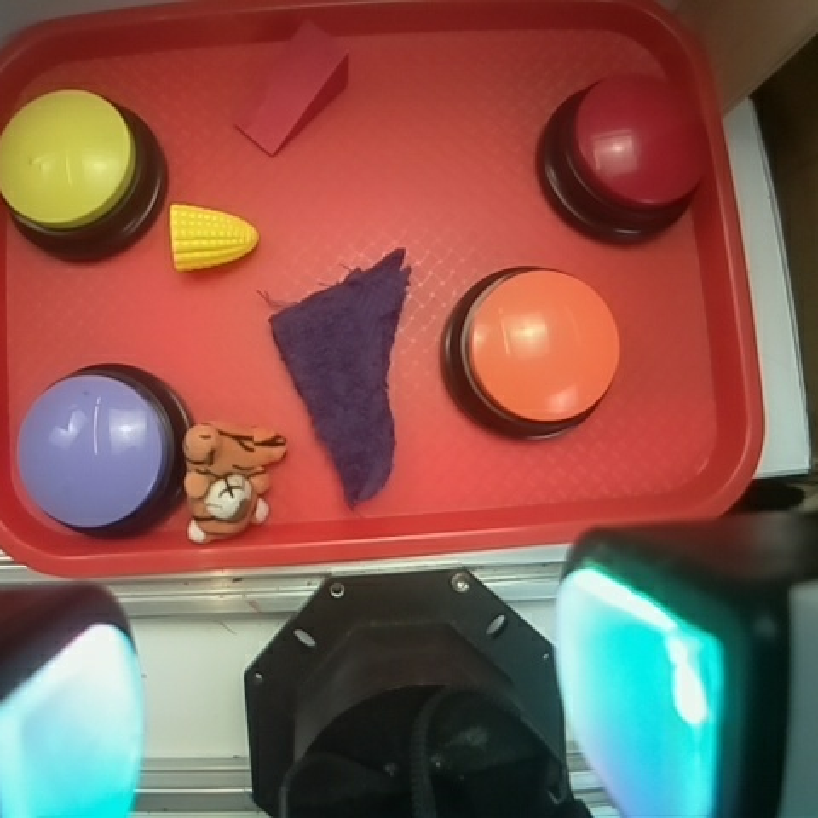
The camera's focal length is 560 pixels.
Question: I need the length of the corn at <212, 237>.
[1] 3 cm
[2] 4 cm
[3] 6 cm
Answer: 2

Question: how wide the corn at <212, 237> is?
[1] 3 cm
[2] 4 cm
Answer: 1

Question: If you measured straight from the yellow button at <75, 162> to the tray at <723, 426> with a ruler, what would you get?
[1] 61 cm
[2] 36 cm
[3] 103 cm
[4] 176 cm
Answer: 2

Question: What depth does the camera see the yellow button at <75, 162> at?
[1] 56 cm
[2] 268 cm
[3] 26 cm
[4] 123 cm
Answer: 3

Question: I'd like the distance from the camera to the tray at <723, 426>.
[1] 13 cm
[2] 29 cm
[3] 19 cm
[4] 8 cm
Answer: 2

